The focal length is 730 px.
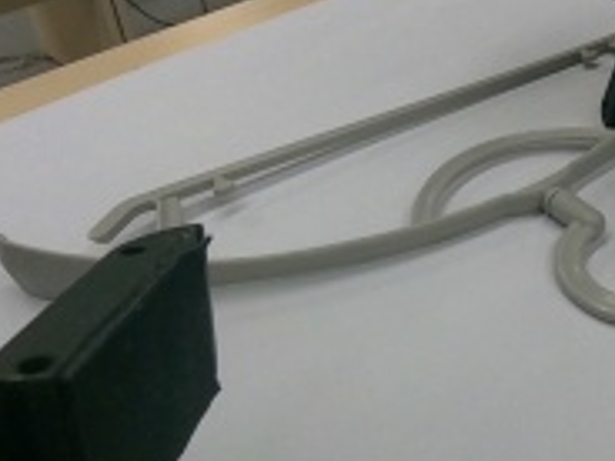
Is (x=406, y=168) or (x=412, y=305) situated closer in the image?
(x=412, y=305)

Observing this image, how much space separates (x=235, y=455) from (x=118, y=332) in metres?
0.17

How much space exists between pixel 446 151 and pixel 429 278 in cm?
9.5

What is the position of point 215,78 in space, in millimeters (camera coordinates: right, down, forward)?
(-54, -93, 454)

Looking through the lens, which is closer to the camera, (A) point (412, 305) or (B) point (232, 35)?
(A) point (412, 305)

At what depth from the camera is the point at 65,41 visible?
1.96 metres

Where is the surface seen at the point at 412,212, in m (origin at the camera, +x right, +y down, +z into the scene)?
(0.047, -0.008, 0.316)

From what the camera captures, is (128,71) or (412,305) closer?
(412,305)

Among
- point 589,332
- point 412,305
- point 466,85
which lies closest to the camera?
point 589,332

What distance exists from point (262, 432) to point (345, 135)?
0.17 meters

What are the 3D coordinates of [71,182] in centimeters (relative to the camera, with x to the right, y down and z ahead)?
(-11.4, -2.4, 38.0)

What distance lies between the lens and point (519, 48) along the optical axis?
0.44 metres

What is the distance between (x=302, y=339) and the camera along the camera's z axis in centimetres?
27.2

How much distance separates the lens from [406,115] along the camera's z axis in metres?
0.38

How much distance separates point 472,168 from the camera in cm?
34.3

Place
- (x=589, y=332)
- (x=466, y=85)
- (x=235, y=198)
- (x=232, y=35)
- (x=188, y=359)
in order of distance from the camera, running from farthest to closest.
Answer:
(x=232, y=35)
(x=466, y=85)
(x=235, y=198)
(x=589, y=332)
(x=188, y=359)

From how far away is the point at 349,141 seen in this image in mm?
373

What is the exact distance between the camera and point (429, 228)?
0.983 ft

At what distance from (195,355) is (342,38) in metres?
0.41

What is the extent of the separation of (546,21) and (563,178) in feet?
0.62

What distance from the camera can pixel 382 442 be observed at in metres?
0.23

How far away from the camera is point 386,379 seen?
0.821ft

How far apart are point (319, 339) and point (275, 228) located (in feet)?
0.24
